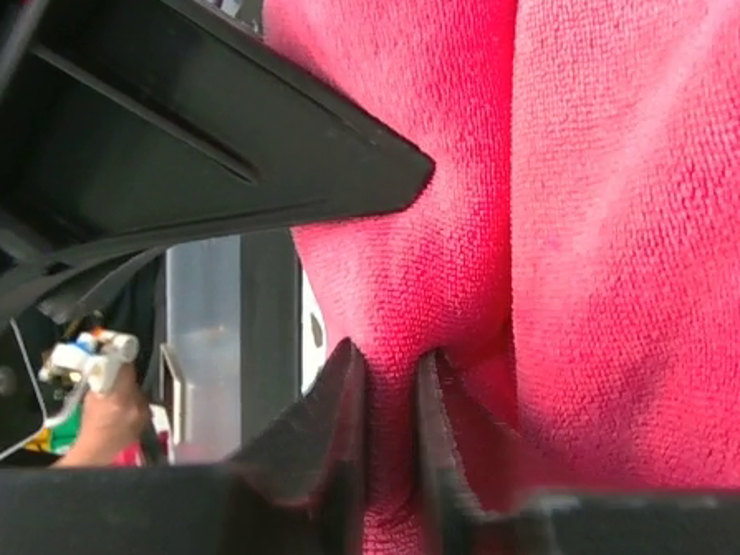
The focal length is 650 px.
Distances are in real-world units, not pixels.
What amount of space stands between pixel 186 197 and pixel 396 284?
49 millimetres

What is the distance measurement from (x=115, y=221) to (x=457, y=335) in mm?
78

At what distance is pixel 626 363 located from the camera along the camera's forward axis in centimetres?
10.5

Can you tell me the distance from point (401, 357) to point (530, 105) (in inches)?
2.12

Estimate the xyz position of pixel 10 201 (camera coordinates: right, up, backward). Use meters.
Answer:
(-0.077, 0.016, -0.143)

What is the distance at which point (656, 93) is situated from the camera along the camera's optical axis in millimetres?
100

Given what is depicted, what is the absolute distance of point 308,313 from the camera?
12.16 inches

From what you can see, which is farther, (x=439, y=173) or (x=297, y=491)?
(x=439, y=173)

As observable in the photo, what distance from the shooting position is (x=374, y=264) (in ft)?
0.434

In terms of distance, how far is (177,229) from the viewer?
0.465 feet

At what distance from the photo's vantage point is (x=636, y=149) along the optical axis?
102 mm

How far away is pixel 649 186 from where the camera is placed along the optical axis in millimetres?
98

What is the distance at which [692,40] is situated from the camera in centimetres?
9.5

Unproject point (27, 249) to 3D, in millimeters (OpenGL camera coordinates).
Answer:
(-72, 6, -139)

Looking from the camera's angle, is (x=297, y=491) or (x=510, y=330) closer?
(x=297, y=491)

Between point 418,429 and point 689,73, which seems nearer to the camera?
point 689,73

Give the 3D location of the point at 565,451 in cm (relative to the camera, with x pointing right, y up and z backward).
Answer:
(3.6, -3.2, -11.7)

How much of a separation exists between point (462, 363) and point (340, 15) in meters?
0.073

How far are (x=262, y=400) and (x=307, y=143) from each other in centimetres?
26.6

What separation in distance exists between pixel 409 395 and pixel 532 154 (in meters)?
0.052

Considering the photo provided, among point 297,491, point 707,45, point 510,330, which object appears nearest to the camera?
point 297,491

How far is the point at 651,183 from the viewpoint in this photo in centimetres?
9.8

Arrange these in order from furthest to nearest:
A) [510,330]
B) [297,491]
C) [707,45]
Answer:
[510,330] > [707,45] > [297,491]
